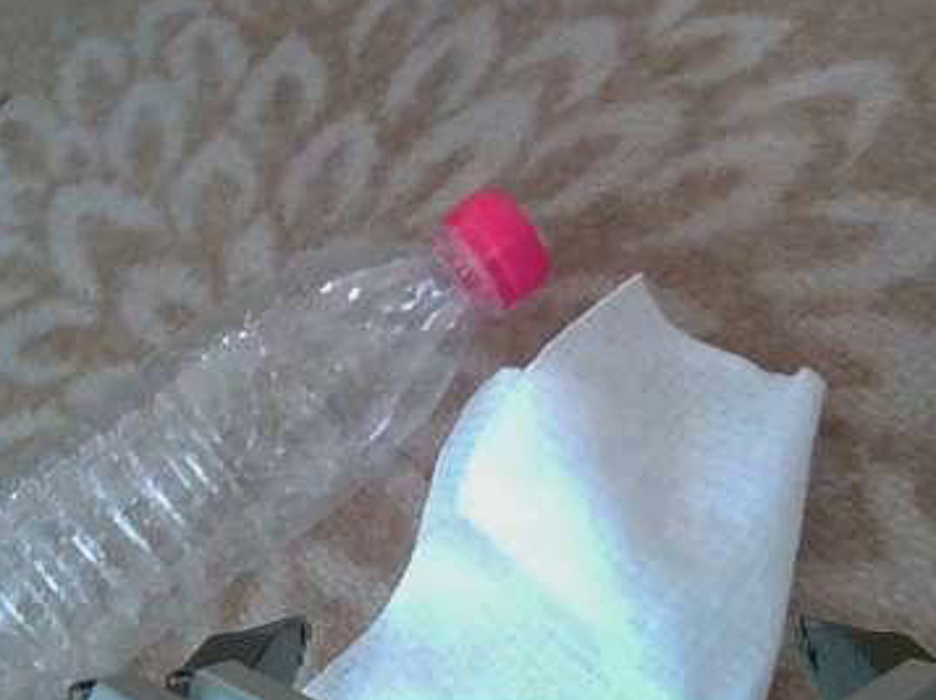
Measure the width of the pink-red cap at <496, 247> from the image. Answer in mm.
24 mm

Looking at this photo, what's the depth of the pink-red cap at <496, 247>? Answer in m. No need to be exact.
0.28 m

